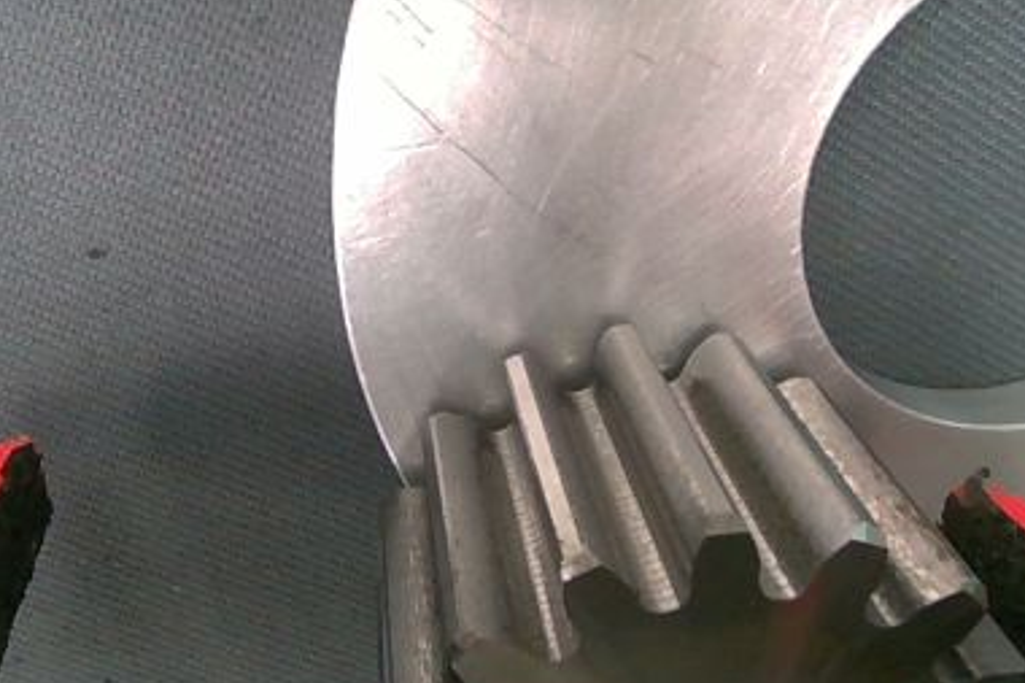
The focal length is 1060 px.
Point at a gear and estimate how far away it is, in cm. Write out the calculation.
Position in the image: (691, 654)
Opposite edges: (387, 604), (983, 604)
Apparent size = 983 − 387 = 596 px
Real size ≈ 4.5 cm
Depth = focal length × real size ÷ apparent size = 1060 × 4.5 ÷ 596 = 8.0 cm
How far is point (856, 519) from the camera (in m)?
0.073
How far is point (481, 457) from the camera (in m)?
0.096
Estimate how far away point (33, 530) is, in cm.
10.0
